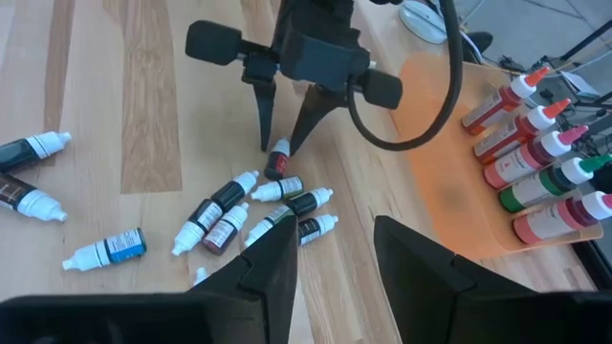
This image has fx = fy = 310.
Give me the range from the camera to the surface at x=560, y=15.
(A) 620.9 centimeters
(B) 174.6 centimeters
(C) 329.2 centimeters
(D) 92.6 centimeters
C

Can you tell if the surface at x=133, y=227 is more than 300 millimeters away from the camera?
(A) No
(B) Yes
A

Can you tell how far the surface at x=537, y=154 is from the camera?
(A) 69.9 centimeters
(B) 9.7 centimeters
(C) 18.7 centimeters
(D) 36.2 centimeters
D

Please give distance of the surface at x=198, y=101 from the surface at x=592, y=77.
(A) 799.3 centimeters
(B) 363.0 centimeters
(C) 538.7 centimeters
B

